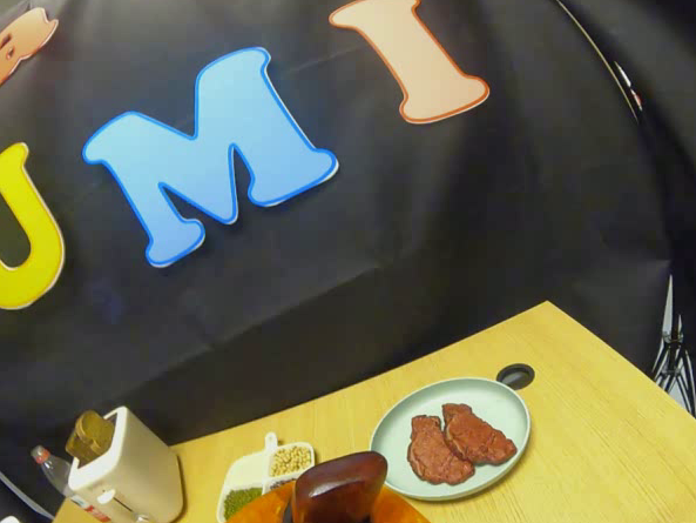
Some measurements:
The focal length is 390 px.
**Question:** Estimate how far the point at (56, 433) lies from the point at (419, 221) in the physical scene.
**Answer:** approximately 0.918 metres

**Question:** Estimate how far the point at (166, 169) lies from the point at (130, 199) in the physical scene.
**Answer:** approximately 0.083 metres

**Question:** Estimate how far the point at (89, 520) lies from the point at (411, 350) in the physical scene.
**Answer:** approximately 0.774 metres

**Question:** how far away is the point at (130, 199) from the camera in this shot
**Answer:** approximately 0.550 metres

